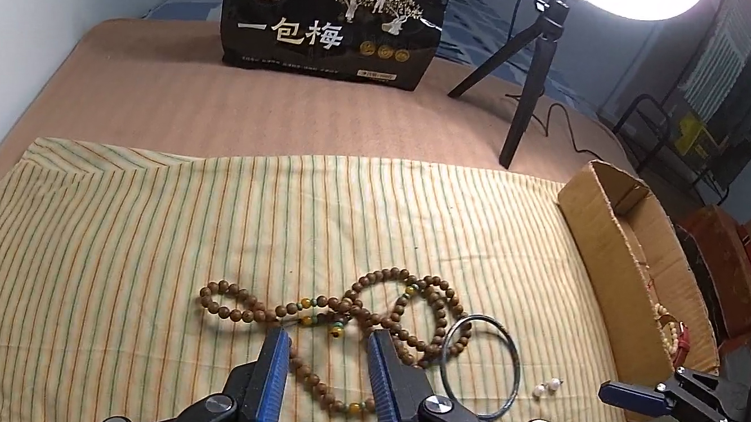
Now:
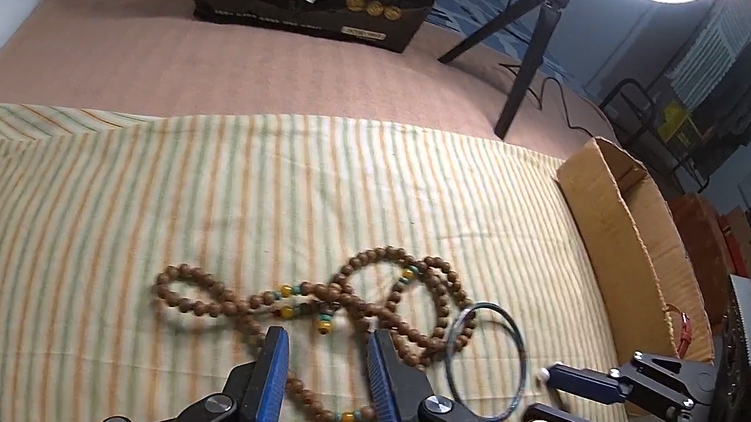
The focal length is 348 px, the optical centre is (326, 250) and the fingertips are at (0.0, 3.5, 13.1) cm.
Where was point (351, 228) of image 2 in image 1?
[362, 252]
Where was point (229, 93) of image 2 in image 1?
[257, 136]
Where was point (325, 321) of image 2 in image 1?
[336, 327]
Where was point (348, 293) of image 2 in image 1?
[357, 306]
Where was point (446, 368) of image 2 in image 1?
[441, 372]
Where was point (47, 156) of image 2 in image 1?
[100, 188]
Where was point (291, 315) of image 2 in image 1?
[311, 323]
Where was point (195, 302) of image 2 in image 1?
[232, 311]
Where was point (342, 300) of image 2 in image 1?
[352, 311]
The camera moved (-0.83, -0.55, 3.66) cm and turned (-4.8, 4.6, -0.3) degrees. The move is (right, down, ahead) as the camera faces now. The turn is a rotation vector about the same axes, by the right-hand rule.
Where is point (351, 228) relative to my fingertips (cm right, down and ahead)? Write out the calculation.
Match in image 1: (362, 252)
Lens distortion: small
With the camera's turn undone = (362, 252) rotated by (4.8, -4.6, 0.3) degrees = (334, 223)
Disparity in x = 334 - 351 = -17 px
Pixels from centre = 334 - 326 = 8 px
Depth = (focal length × move right - pixels from centre × move ahead) / disparity = (348 × (-0.83) - 8 × 3.66) / (-17) = (-288.84 - 29.28) / (-17) = -318.12 / (-17) = 18.7 cm
Right of the camera = (x - centre x) × depth / focal length = (351 - 326) × 18.7 / 348 = 1.3 cm
Down from the camera = (y - centre y) × depth / focal length = (228 - 250) × 18.7 / 348 = -1.2 cm
Offset = (right, down, depth) - fingertips = (1.3, -1.2, 18.7) - (0.0, 3.5, 13.1) = (1.3, -4.7, 5.6) cm
Would the fingertips close on that exact spot? no
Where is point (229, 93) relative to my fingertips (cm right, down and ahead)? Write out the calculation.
Match in image 1: (257, 136)
Lens distortion: too large to triangulate
Estimated depth ≈ 22.5 cm
Right of the camera ≈ -6.9 cm
Down from the camera ≈ -11.3 cm
Offset = (right, down, depth) - fingertips = (-6.9, -11.3, 22.5) - (0.0, 3.5, 13.1) = (-6.9, -14.8, 9.4) cm
Would the fingertips close on that exact spot? no
